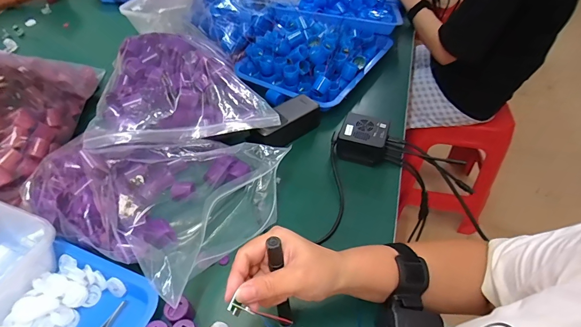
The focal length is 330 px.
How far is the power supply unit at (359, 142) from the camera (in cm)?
58.1
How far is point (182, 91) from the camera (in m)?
0.53
